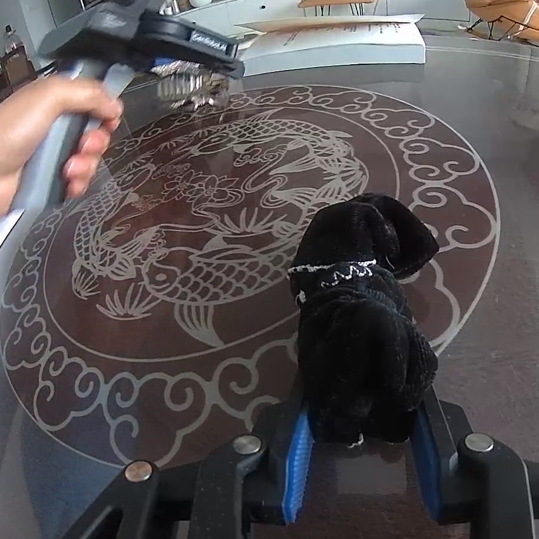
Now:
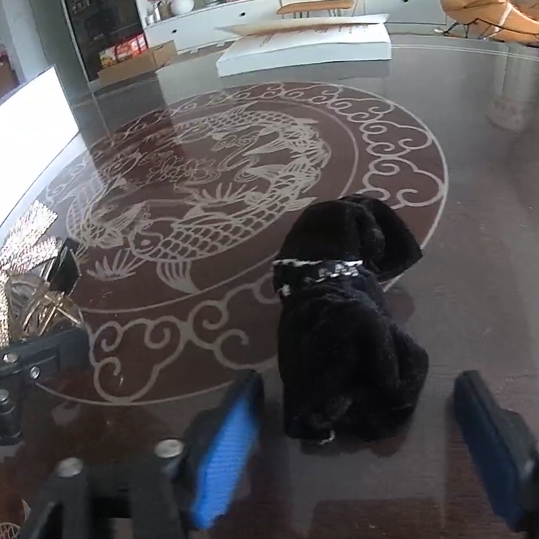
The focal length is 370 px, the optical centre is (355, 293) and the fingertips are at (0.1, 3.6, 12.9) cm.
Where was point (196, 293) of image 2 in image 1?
[221, 347]
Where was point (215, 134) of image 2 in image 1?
[237, 145]
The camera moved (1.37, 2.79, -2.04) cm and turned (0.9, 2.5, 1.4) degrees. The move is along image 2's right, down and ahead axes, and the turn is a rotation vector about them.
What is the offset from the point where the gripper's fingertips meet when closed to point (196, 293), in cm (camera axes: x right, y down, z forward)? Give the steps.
Same point in image 1: (221, 347)
Lens distortion: small
Without the rotation = (221, 347) rotated by (-0.9, -2.5, -1.4) degrees = (204, 357)
Parallax in y = 357 - 293 = 64 px
Pixels from centre = 357 - 293 = 64 px
Depth = (focal length * move down - pixels from centre * move ahead) / parallax = (370 * 2.79 - 64 * (-2.04)) / 64 = (1032.3 - (-130.56)) / 64 = 1162.86 / 64 = 18.2 cm
Right of the camera ≈ -8.3 cm
Down from the camera ≈ 0.0 cm
Offset = (right, down, depth) - fingertips = (-8.3, 0.0, 18.2) - (0.1, 3.6, 12.9) = (-8.4, -3.6, 5.3) cm
Is that point where the fingertips would close? no
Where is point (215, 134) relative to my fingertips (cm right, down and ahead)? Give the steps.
Same point in image 1: (237, 145)
Lens distortion: too large to triangulate
Depth ≈ 27.7 cm
Right of the camera ≈ -11.9 cm
Down from the camera ≈ -13.6 cm
Offset = (right, down, depth) - fingertips = (-11.9, -13.6, 27.7) - (0.1, 3.6, 12.9) = (-12.0, -17.2, 14.8) cm
Is that point where the fingertips would close? no
